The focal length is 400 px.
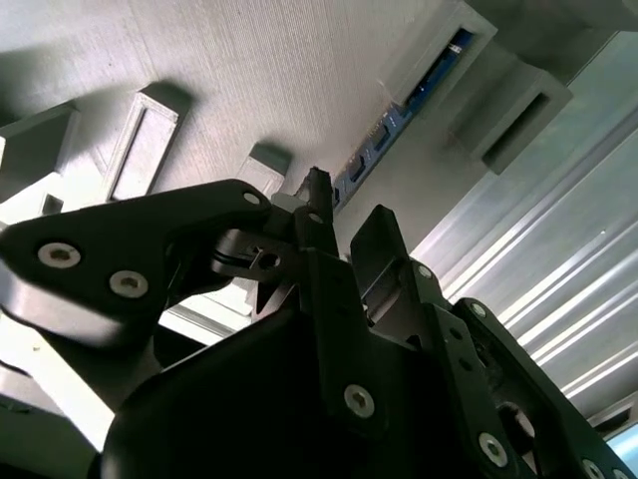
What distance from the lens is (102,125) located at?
16.5 cm

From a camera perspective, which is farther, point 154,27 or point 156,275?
point 154,27

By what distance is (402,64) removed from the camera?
0.140m

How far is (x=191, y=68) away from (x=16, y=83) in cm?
7.3

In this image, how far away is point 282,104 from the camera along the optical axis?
0.158m

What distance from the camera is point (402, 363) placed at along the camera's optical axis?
0.088 m

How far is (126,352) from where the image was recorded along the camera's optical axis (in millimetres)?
70

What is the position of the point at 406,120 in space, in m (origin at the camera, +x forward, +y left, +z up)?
(0.134, -0.030, 0.039)

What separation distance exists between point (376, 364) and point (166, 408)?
3.9 centimetres

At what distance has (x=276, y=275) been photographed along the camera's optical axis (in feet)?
0.381

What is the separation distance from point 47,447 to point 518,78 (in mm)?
2090

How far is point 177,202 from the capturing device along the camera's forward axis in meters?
0.098

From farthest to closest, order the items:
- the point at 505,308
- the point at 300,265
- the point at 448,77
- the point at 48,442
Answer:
1. the point at 48,442
2. the point at 505,308
3. the point at 448,77
4. the point at 300,265

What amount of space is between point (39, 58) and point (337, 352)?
0.163 m

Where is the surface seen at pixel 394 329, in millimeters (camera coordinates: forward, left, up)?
(114, -22, -27)

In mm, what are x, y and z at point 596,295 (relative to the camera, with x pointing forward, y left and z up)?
(211, -151, -32)

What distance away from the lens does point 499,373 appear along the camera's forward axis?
0.347 ft

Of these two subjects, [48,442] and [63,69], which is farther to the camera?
[48,442]

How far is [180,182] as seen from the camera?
178 mm

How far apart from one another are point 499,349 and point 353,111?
0.102 meters

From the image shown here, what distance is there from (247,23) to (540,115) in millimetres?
108

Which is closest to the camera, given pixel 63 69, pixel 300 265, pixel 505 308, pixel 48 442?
pixel 300 265

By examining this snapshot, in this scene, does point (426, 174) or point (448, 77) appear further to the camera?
point (426, 174)
